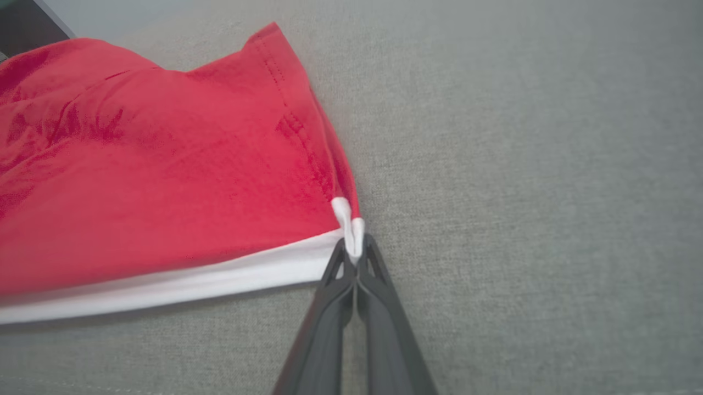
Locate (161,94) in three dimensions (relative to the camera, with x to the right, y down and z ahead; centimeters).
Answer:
(-11.1, -7.4, 15.6)

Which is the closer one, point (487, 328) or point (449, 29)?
point (487, 328)

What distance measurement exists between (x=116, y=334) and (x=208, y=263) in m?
0.054

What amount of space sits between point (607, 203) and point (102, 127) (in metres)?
0.259

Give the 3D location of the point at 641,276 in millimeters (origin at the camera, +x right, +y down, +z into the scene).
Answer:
(95, 19, 85)

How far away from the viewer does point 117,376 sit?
11.1cm

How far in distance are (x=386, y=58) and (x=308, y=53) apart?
0.052m

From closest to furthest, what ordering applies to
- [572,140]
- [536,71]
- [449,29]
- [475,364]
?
[475,364] → [572,140] → [536,71] → [449,29]

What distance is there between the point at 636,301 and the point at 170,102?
0.226 metres

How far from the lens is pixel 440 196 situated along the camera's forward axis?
10.8 centimetres

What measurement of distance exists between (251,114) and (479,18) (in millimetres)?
144

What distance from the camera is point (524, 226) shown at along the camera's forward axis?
0.097 meters

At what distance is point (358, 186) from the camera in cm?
11.8

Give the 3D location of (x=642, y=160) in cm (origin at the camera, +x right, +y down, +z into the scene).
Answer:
(10.9, -2.2, 9.6)

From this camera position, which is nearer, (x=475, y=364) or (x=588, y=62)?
(x=475, y=364)

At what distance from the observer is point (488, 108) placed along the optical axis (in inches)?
4.84

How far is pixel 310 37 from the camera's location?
0.180 m

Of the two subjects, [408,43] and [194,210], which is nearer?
[194,210]

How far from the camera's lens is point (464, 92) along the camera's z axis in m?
0.130

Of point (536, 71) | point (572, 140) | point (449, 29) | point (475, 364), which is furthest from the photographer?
point (449, 29)

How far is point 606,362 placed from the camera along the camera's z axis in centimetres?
7.8

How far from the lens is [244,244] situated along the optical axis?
0.378 feet

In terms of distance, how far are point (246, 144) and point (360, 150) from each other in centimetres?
5.7
